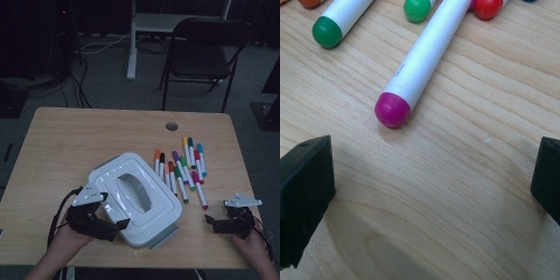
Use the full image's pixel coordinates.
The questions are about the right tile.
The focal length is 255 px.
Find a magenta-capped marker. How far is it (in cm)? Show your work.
Pixel: (418, 64)
Endpoints: (409, 52), (435, 67)
Apparent size = sqrt((435 - 409)^2 + (67 - 52)^2) = 30 px
Physical size ≈ 1.4 cm
Distance = focal length * physical size / apparent size = 255 * 1.4 / 30 = 11.9 cm
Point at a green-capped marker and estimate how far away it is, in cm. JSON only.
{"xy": [337, 21], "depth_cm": 13.1}
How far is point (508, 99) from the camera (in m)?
0.123
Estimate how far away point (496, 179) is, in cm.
10.4
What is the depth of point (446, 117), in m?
0.119
